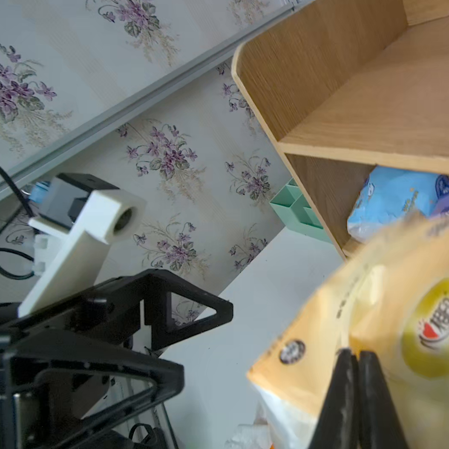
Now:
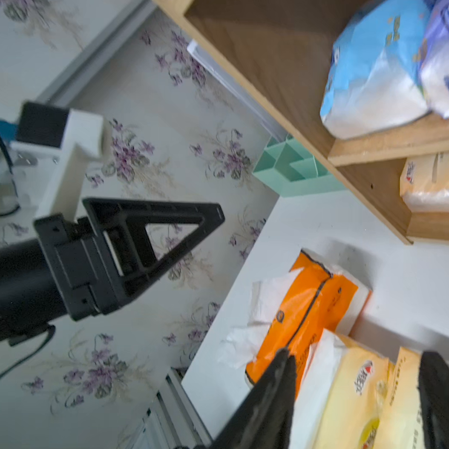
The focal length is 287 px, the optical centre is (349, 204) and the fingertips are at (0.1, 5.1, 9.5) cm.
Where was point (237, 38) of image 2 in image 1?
[310, 165]
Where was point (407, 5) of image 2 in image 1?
[424, 186]
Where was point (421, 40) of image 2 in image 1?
[425, 216]
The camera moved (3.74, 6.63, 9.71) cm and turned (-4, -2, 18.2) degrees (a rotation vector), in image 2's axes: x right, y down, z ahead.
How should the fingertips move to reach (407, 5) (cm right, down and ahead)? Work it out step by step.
Same point in image 1: (424, 186)
Lens distortion: small, but non-square pixels can throw off triangulation
Depth ≈ 19.9 cm
Right of the camera ≈ 4.0 cm
Down from the camera ≈ -12.9 cm
Offset = (right, down, depth) − fingertips = (4.0, -12.9, 19.9) − (0.1, 5.1, 9.5) = (3.9, -18.0, 10.4) cm
Between the fingers? no
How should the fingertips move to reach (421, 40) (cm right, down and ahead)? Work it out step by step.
Same point in image 1: (425, 216)
Lens distortion: small, but non-square pixels can throw off triangulation
Depth ≈ 18.5 cm
Right of the camera ≈ 4.6 cm
Down from the camera ≈ -9.8 cm
Offset = (right, down, depth) − fingertips = (4.6, -9.8, 18.5) − (0.1, 5.1, 9.5) = (4.5, -14.9, 9.0) cm
Between the fingers? no
